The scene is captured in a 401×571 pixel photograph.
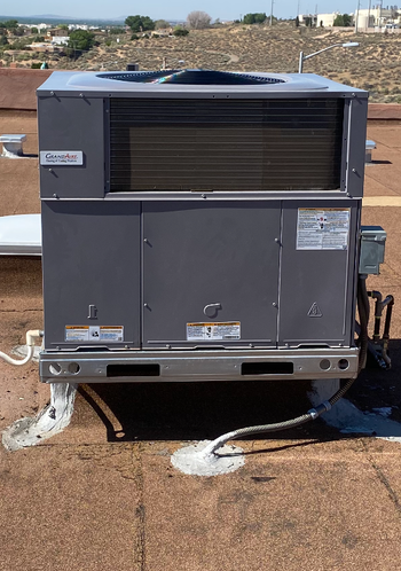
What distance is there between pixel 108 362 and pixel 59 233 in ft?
2.93

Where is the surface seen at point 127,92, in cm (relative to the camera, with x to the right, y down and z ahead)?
(-44, -117, 500)

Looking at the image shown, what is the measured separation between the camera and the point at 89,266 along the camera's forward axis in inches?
208

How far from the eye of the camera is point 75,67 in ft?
193

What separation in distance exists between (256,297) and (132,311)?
31.8 inches

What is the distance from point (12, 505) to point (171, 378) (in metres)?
1.25

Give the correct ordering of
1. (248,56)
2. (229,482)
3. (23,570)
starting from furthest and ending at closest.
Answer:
1. (248,56)
2. (229,482)
3. (23,570)

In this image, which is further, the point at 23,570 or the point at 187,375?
the point at 187,375

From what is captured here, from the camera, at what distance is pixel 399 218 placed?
12.7 metres

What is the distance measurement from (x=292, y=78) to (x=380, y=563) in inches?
141

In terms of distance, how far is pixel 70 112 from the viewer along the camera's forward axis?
5003mm

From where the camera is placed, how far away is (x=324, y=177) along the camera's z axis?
5.27 metres

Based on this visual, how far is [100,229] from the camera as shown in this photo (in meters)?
5.21

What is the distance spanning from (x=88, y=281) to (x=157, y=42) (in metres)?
64.6

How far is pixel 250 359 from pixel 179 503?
103 centimetres

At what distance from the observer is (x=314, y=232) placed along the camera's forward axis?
17.5 ft

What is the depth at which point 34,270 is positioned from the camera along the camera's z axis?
8.52 m

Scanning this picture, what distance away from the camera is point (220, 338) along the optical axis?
214 inches

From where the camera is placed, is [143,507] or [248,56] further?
[248,56]

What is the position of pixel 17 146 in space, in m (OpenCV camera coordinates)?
(-3.83, -2.92, 17.26)

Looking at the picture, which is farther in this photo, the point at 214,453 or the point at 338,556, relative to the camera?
the point at 214,453

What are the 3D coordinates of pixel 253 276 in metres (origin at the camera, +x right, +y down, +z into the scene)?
(0.35, -0.06, 5.38)

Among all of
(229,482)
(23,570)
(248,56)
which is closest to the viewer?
(23,570)
